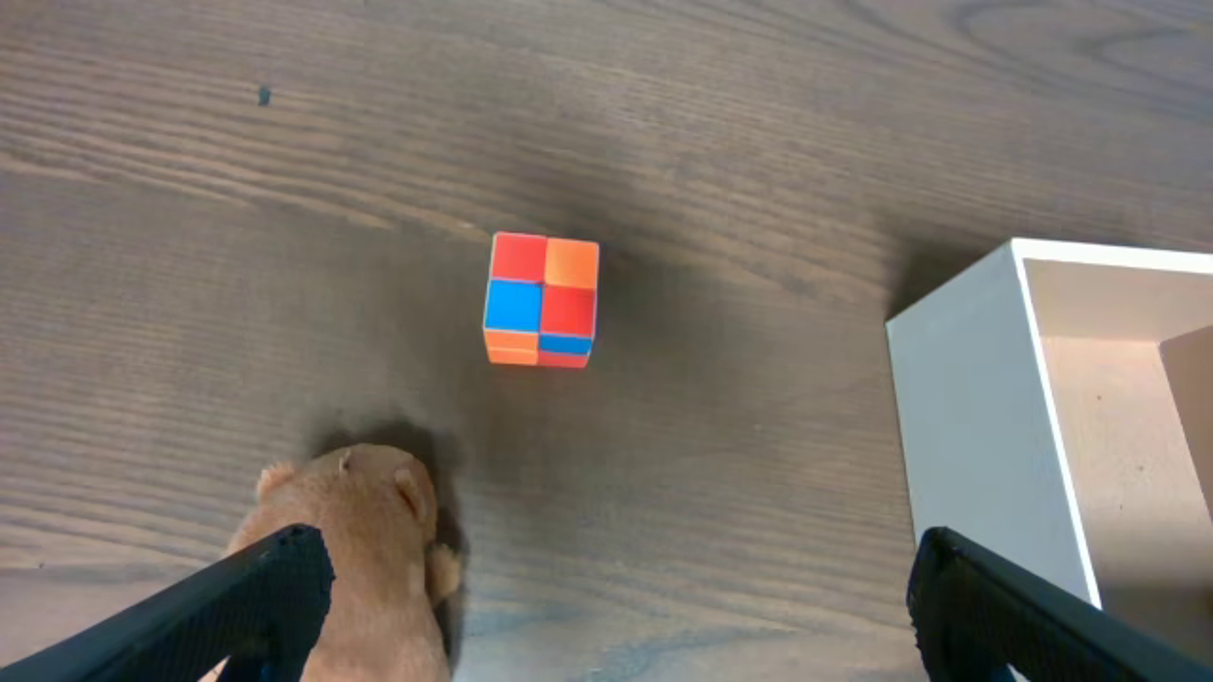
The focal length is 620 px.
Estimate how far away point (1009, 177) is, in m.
0.41
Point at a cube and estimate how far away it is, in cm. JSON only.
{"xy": [541, 296], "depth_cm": 28.0}
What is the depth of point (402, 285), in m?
0.33
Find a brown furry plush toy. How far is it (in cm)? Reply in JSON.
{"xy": [355, 493], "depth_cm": 22.3}
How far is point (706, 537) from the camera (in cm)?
30.5
